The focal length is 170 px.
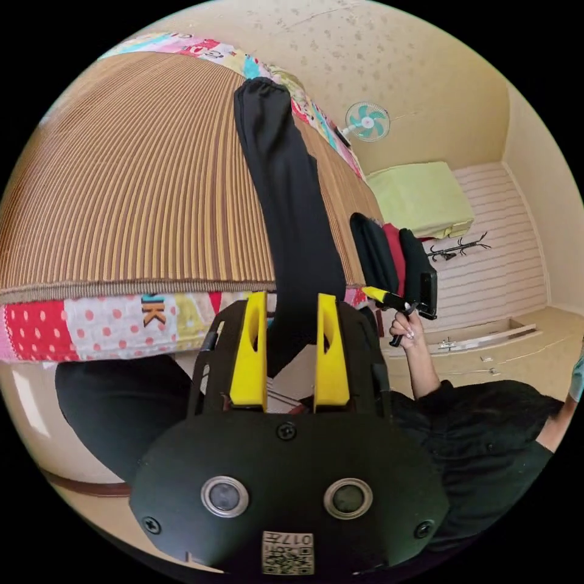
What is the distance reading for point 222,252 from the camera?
204 mm

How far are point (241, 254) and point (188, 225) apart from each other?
0.266 ft

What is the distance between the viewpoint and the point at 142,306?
12.9cm

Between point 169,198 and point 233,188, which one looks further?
point 233,188

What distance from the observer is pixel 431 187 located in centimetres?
131.0

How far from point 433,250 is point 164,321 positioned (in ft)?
7.818

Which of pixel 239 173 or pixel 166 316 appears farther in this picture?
pixel 239 173

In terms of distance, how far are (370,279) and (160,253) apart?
604 millimetres

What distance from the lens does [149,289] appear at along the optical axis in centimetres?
13.4

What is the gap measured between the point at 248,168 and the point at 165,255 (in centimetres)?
23.0

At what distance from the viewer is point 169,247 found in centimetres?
15.3

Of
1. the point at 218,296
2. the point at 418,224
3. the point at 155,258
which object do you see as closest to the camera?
the point at 155,258

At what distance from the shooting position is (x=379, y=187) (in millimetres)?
1618

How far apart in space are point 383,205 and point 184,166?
2.085 metres

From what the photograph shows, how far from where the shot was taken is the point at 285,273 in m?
0.284

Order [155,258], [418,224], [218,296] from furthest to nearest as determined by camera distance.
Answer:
[418,224], [218,296], [155,258]

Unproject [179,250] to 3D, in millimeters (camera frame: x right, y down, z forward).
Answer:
(-129, -53, 161)

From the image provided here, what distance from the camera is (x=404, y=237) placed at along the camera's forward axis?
0.646 m

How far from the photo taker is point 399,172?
1.437 meters

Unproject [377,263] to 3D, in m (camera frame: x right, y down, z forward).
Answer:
(0.290, -0.121, 0.557)

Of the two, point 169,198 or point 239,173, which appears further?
point 239,173

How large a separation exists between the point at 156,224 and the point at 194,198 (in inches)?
2.62

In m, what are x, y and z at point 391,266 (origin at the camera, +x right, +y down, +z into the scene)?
(0.366, -0.121, 0.586)
